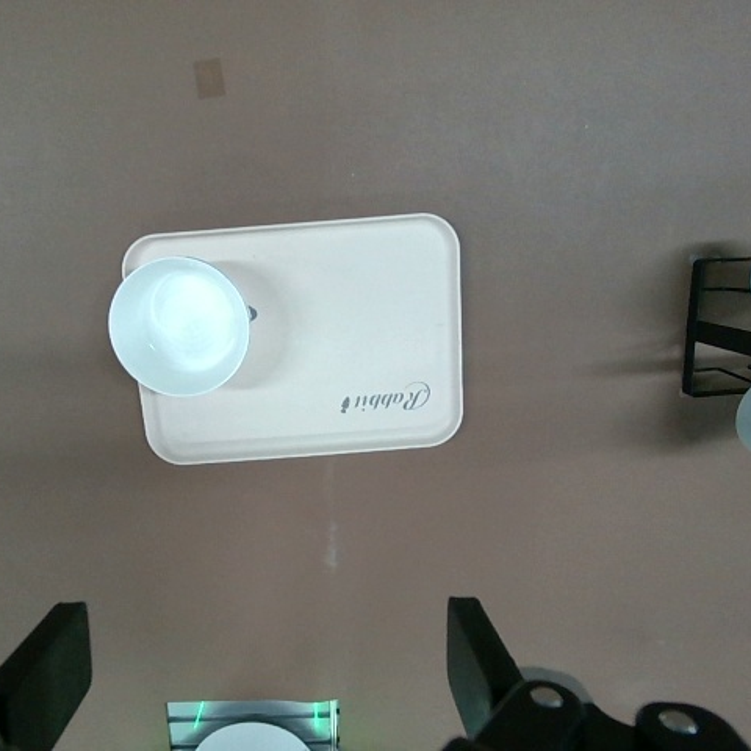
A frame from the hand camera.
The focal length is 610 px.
Prompt: Is the white bowl at pixel (177, 324) leftwards compared to the claw? Answer yes or no.
Response: Yes

Prompt: Along the line the hand is pointing, how far ahead of the fingertips does the white bowl at pixel (177, 324) lie?
Response: 39.7 centimeters

